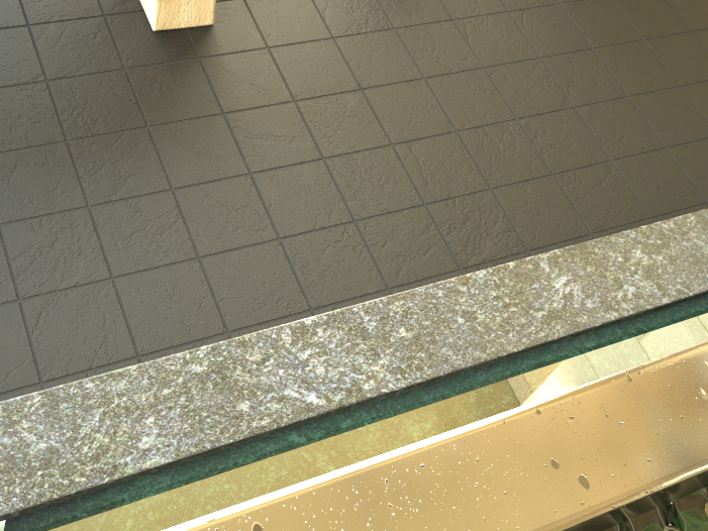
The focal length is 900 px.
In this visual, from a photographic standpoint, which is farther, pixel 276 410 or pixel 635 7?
pixel 635 7

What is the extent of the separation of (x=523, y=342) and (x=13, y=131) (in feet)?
3.26

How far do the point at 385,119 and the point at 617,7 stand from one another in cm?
78

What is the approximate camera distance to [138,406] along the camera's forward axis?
1.32m

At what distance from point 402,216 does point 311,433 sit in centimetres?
50

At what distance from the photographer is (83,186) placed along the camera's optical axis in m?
1.60

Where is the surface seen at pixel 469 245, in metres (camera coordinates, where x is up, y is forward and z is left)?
(0.04, 1.73, -0.22)

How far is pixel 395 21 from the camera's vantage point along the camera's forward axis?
203 centimetres

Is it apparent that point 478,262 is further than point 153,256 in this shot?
Yes

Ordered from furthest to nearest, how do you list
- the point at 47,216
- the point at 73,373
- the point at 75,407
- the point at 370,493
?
the point at 47,216, the point at 73,373, the point at 75,407, the point at 370,493

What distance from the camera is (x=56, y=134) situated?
164 centimetres

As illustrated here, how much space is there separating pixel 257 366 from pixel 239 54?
766 millimetres

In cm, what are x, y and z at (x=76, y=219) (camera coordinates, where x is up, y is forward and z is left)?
(8, 155, 49)

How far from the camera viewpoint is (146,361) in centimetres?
136

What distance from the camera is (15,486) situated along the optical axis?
1216 millimetres

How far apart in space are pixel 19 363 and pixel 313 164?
0.67 metres

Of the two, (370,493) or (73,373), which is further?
(73,373)

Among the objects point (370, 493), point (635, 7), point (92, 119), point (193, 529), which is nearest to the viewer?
point (193, 529)

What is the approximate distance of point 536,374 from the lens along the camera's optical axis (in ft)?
5.23

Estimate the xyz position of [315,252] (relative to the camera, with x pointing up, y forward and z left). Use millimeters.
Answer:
(23, 1637, 71)

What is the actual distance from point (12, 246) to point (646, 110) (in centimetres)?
140

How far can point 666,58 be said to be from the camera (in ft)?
7.15

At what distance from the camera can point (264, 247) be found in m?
1.62
